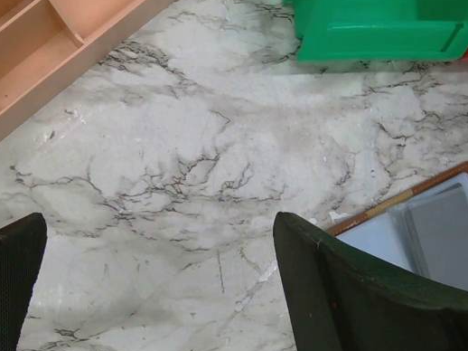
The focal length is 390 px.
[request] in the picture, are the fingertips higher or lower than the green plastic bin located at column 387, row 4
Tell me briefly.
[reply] In the picture, the fingertips appear lower than the green plastic bin located at column 387, row 4.
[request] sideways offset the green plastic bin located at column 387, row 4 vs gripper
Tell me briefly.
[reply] Something like 17.0 cm to the right.
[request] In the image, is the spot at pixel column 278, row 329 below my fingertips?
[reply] Yes.
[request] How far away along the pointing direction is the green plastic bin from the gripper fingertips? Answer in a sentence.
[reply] The green plastic bin is 21.0 cm ahead.
